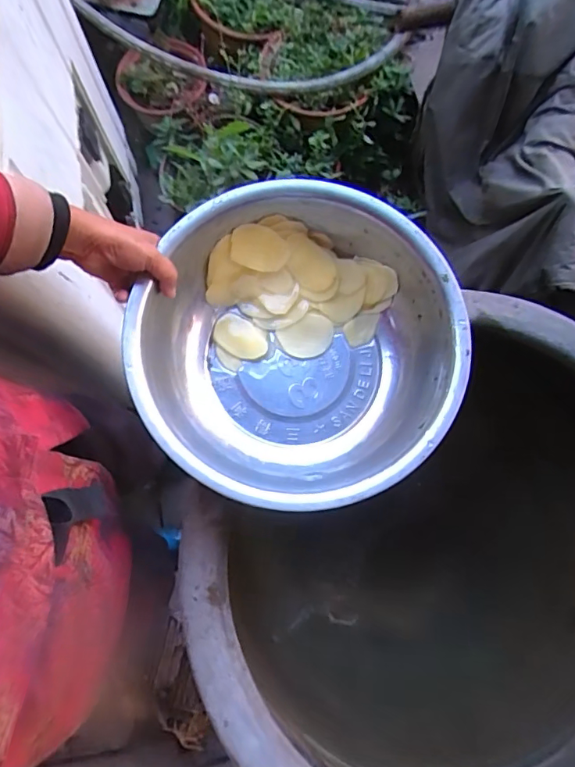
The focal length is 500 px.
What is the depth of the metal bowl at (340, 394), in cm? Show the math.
Endpoints: (121, 345), (471, 345)
True span ≈ 38.8 cm
Apparent span = 471 - 121 = 350 px
Distance from the camera = focal length × true span / apparent span = 500 × 38.8 / 350 = 55.4 cm
